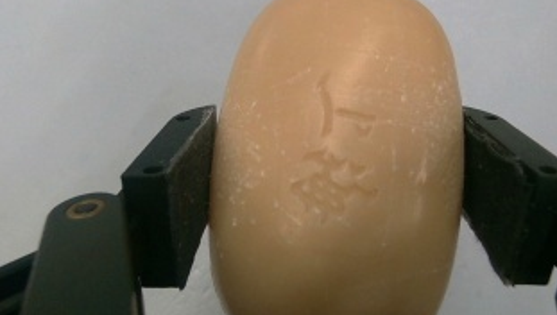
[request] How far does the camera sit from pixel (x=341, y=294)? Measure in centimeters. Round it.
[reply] Around 7cm.
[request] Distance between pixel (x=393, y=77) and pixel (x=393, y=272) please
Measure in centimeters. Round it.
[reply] 4cm or so.
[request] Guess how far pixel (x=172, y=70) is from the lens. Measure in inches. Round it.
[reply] Somewhere near 7in.
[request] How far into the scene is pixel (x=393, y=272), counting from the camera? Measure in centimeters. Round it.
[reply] Roughly 7cm from the viewpoint.
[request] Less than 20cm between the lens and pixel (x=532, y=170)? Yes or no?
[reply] yes
